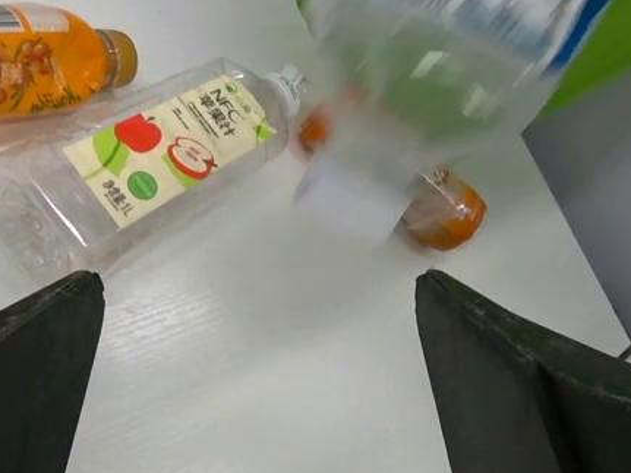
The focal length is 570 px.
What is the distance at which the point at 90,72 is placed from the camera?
0.350 m

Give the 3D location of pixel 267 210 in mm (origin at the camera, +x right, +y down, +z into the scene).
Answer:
(-38, -21, 448)

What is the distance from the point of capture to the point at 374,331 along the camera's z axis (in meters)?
0.467

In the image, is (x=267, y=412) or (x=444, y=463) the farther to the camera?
(x=444, y=463)

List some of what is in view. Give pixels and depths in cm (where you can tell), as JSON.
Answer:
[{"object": "clear bottle", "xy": [469, 5]}, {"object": "small orange bottle", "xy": [31, 56], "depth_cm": 30.7}, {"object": "apple-label bottle", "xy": [125, 166], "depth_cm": 29.6}]

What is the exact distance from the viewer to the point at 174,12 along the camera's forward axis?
466mm

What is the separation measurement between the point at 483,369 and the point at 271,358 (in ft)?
1.007

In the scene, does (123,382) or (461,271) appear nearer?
(123,382)

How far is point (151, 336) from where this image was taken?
1.163 feet

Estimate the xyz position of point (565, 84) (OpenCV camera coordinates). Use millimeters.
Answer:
(187, -114, 435)

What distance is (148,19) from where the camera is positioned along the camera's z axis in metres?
0.447

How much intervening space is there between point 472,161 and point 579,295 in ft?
0.659

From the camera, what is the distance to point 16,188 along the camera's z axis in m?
0.273

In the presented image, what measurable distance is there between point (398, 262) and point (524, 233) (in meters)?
0.218

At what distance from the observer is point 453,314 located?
0.123 metres

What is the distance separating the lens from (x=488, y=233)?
617 mm

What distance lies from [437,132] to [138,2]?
15.42 inches

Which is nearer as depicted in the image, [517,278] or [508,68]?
[508,68]
